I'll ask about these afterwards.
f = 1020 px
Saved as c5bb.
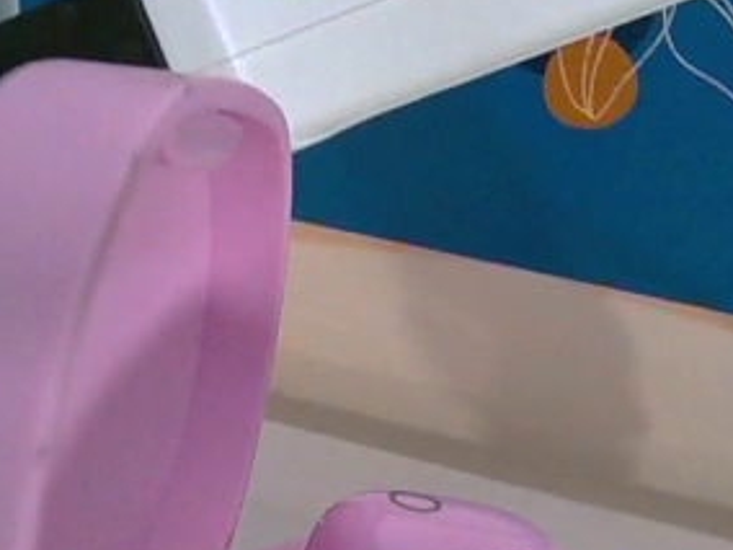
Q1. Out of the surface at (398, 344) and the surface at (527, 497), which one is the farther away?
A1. The surface at (398, 344).

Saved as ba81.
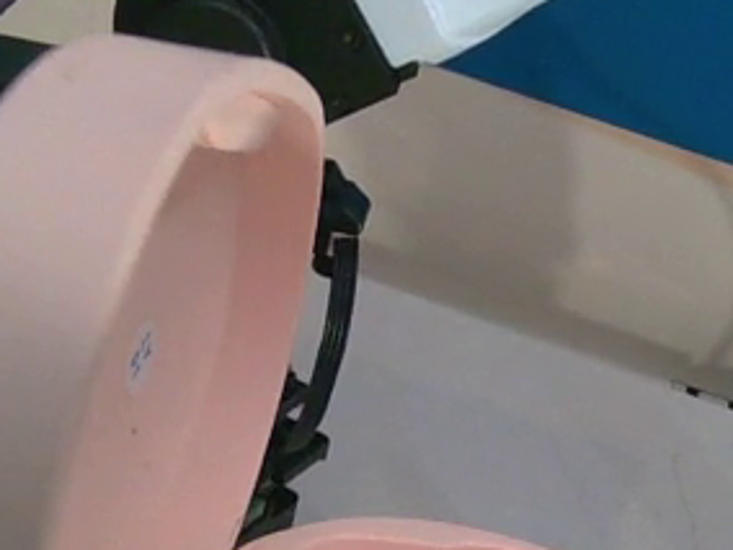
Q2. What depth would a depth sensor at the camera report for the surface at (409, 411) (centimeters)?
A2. Roughly 56.8 cm.

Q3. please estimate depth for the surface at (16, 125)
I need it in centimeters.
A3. Roughly 6.6 cm.

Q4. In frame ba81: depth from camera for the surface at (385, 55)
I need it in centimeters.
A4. Roughly 26.0 cm.

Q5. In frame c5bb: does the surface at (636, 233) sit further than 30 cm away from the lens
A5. Yes.

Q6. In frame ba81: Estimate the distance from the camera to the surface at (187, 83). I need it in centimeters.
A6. Roughly 6.9 cm.

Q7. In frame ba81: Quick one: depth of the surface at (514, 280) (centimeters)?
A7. Roughly 73.3 cm.

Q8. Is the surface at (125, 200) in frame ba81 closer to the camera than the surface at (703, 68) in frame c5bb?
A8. Yes.

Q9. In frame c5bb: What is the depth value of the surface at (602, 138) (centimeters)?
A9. Roughly 67.1 cm.

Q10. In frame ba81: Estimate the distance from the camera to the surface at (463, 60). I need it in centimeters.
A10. Roughly 67.7 cm.

